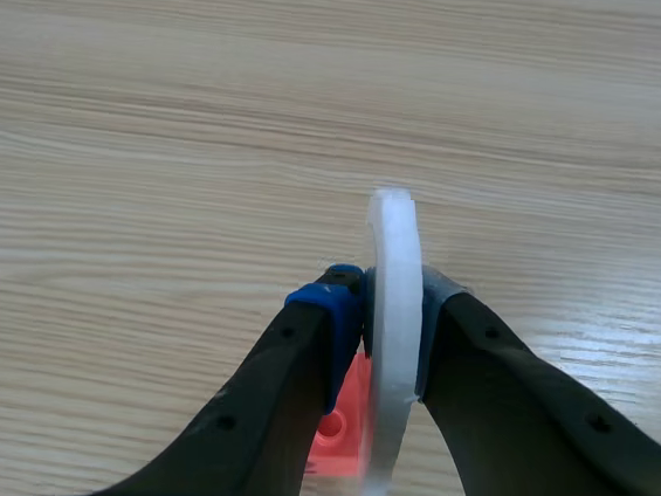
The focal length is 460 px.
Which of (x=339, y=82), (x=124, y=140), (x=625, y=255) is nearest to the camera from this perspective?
(x=625, y=255)

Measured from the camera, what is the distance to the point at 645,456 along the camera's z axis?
2.59 inches

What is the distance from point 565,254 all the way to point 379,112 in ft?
0.365

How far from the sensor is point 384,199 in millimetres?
114

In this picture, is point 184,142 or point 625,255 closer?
point 625,255

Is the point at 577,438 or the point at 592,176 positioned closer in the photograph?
the point at 577,438

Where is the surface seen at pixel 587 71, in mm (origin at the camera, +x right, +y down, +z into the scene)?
(146, -100, 260)

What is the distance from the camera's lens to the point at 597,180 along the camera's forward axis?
217 millimetres

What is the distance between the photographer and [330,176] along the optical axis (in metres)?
0.211

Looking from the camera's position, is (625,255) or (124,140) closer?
(625,255)

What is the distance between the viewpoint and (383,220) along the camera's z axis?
0.363ft

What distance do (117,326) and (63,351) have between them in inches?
0.77

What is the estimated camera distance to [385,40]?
0.265m

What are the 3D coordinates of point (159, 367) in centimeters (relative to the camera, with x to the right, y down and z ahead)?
(-6.1, 4.3, 16.2)

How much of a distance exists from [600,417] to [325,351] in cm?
5.9

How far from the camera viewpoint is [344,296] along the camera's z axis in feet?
0.383

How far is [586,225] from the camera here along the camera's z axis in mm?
203

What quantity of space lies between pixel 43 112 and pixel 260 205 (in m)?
0.120

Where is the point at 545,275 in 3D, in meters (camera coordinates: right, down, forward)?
(0.089, 0.011, 0.188)

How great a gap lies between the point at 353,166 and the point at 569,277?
105 mm

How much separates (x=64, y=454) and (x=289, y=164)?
14.2 centimetres

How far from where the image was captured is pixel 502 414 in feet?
0.290

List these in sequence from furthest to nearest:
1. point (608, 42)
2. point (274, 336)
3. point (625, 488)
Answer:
1. point (608, 42)
2. point (274, 336)
3. point (625, 488)
